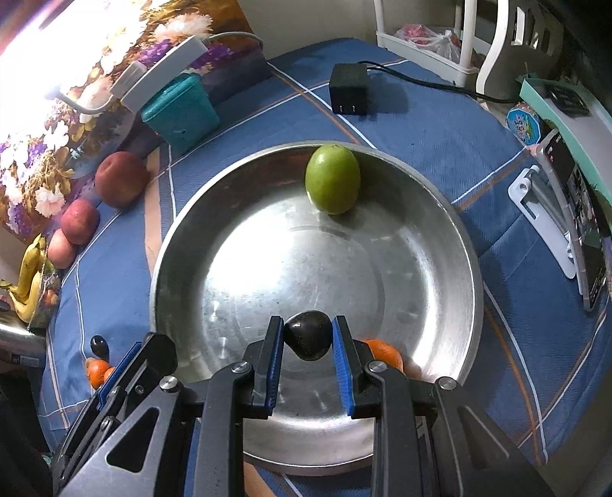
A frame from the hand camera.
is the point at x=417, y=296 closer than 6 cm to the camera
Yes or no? no
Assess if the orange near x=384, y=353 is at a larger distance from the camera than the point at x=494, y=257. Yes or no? no
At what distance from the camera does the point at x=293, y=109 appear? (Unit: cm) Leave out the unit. 23.6
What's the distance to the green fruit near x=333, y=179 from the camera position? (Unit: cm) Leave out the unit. 14.5
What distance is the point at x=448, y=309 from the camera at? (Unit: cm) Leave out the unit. 13.1
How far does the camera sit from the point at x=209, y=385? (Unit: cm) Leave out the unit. 6.6
